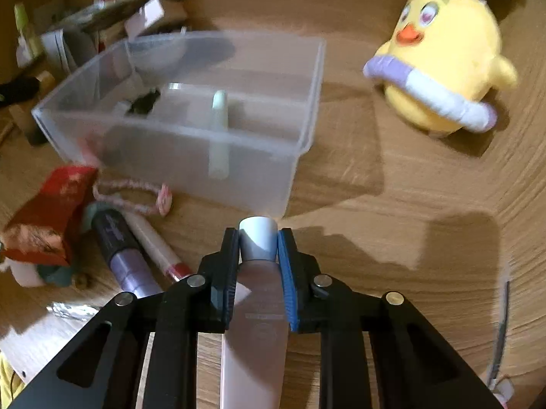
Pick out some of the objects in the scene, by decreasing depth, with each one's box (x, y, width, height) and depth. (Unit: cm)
- clear plastic box: [33, 31, 292, 186]; 21.9 cm
- pink hair tie: [93, 179, 79, 38]; 18.4 cm
- pink lip gloss tube: [122, 210, 71, 72]; 13.6 cm
- purple tube: [110, 249, 53, 49]; 11.5 cm

